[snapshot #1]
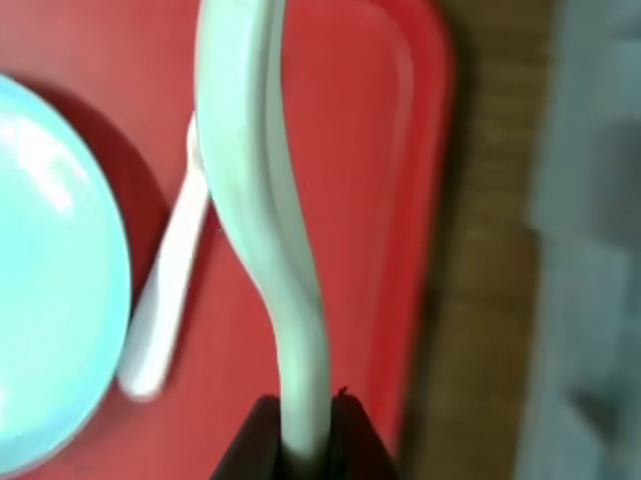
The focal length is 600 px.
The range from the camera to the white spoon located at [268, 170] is 8 cm.
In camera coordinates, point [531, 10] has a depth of 24 cm.
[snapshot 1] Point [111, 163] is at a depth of 26 cm.
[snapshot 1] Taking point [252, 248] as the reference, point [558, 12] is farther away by 15 cm.
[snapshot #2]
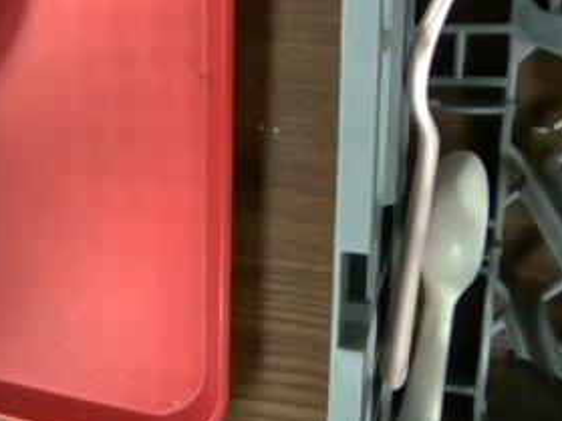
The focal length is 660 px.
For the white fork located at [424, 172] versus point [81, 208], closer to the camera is the white fork located at [424, 172].
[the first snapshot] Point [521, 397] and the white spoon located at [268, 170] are 21 cm apart.
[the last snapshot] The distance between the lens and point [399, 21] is 19 cm.
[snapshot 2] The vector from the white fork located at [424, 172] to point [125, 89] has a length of 14 cm.
